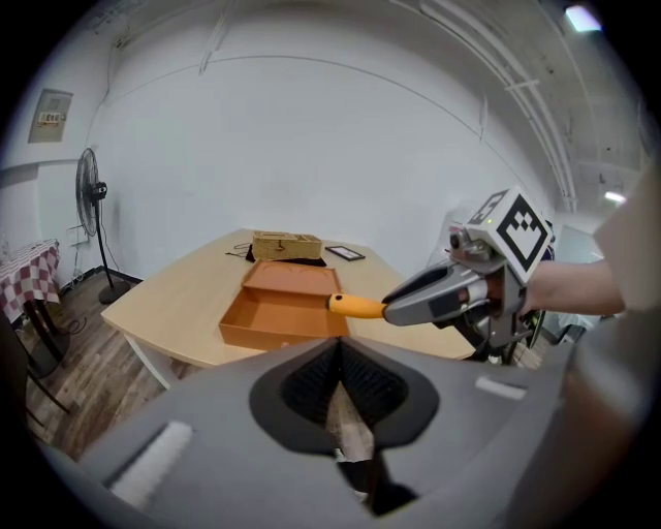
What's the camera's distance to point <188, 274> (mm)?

404 mm.

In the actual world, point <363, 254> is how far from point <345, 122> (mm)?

933 mm.

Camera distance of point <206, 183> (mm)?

881 mm.

